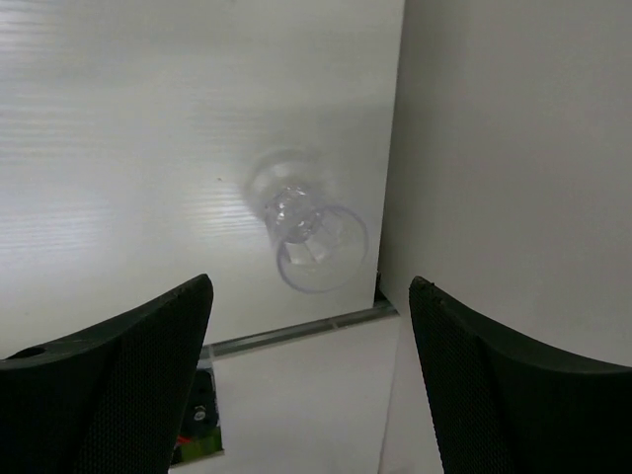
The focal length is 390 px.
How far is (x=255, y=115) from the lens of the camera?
0.268 meters

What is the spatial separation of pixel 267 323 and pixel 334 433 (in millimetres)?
188

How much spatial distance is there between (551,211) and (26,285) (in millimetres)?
334

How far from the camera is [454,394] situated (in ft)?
0.313

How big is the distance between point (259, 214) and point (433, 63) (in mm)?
171

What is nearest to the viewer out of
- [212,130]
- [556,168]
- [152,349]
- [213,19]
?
[152,349]

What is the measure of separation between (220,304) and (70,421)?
0.261 m

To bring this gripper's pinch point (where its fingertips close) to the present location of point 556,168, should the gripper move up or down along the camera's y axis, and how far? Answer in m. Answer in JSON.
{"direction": "up", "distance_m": 0.054}

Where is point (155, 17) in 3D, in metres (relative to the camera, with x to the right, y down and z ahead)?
(-0.099, -0.126, 0.223)

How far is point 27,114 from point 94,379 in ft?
0.713

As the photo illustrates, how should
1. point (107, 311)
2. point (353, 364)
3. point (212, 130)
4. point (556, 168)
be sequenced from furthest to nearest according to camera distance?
point (353, 364) > point (107, 311) > point (212, 130) > point (556, 168)

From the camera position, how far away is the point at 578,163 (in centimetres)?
19.3

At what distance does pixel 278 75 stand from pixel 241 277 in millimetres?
159

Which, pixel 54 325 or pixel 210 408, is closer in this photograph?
pixel 54 325

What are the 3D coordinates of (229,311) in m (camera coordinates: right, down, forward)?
(-0.081, 0.065, 0.328)

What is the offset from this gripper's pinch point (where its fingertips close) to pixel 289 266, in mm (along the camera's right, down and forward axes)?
(-24, 8, 181)

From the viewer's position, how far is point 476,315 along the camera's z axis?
10.2 centimetres

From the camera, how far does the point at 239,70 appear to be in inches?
9.91

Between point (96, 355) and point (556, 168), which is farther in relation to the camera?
point (556, 168)

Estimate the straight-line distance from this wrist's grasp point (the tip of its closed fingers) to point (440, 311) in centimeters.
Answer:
5.7

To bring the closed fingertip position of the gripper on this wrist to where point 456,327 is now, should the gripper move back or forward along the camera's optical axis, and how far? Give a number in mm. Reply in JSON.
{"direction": "back", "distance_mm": 55}

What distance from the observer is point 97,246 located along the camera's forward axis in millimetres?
266

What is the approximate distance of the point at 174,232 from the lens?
0.282m

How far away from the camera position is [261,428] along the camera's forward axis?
395 millimetres

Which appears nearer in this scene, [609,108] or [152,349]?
[152,349]

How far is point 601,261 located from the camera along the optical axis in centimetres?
18.8

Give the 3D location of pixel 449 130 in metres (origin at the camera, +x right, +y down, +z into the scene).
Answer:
(0.090, -0.074, 0.278)
